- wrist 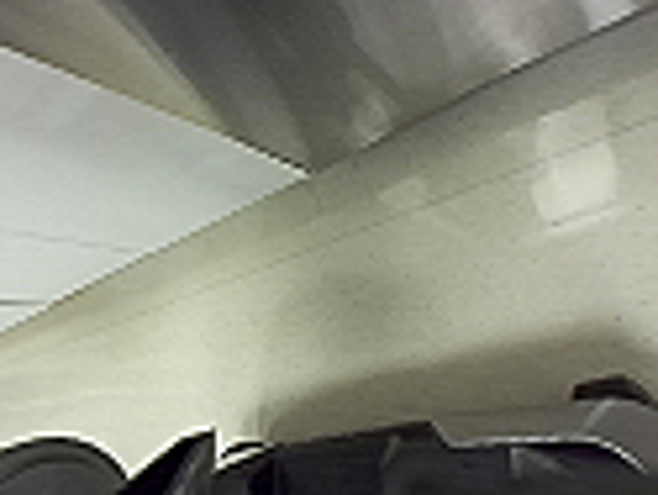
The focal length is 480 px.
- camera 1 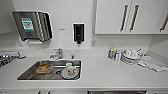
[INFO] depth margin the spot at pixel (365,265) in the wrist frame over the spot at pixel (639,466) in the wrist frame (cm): 44.1
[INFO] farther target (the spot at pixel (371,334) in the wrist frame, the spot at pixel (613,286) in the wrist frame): spot at pixel (371,334) in the wrist frame
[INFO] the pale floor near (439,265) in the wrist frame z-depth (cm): 78.6
